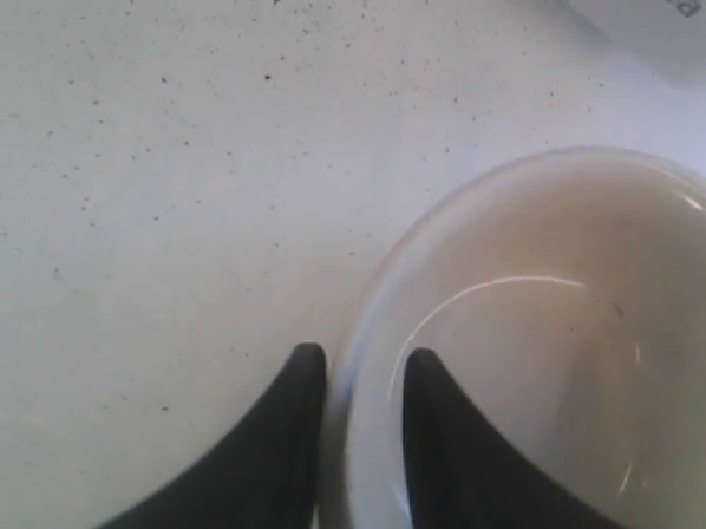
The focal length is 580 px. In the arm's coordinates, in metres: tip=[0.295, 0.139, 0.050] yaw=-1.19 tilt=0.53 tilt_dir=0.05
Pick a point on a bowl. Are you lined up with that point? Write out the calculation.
Bowl: at (567, 354)
Going straight down, the gripper lands at: (342, 394)
Error right in the image ~ 0.062 m
Error up in the image ~ 0.012 m
Image right, in the arm's axes = (cos(yaw), sin(yaw)) = (cos(-1.19), sin(-1.19)) = (0.372, -0.928)
Image up, in the arm's axes = (-sin(yaw), cos(yaw)) = (0.928, 0.372)
Move = error right * image right + error up * image up = 0.062 * (0.372, -0.928) + 0.012 * (0.928, 0.372) = (0.034, -0.053) m
New position = tip + move = (0.295, 0.139) + (0.034, -0.053) = (0.329, 0.086) m
Length of the move = sqrt(0.034**2 + (-0.053)**2) = 0.063 m
Lined up (within 0.02 m)? 0.063 >= 0.02, so no
